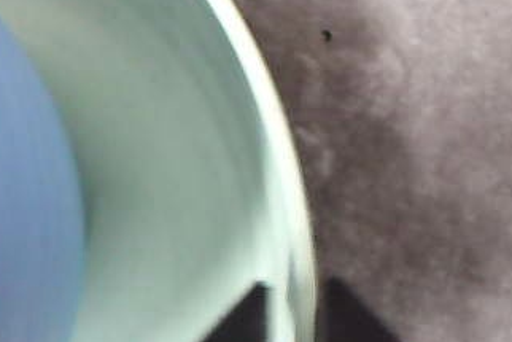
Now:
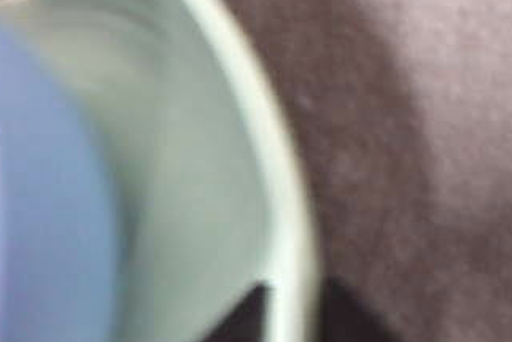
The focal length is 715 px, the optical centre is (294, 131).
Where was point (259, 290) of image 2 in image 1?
on the gripper
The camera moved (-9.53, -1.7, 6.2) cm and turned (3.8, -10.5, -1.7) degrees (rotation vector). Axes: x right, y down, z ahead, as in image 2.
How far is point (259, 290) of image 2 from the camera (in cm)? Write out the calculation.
In image 1: it moves with the camera, so can't triangulate
Depth ≈ 11.6 cm
